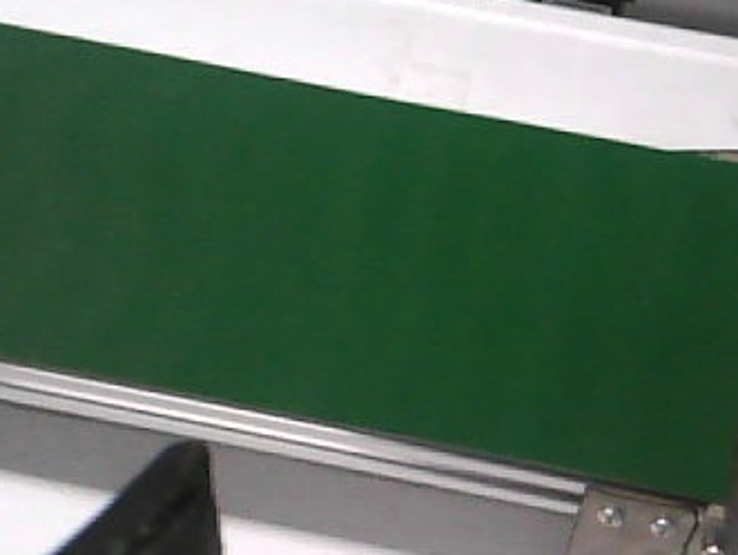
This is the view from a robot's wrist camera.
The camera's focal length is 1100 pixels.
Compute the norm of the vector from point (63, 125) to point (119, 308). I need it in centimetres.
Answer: 8.6 centimetres
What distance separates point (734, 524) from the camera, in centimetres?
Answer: 11.0 centimetres
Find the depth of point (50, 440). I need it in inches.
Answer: 15.9 inches
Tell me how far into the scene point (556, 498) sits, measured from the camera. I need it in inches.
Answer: 13.0 inches
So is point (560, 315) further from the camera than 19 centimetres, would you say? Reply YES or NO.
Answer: YES
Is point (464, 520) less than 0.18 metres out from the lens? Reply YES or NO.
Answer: NO
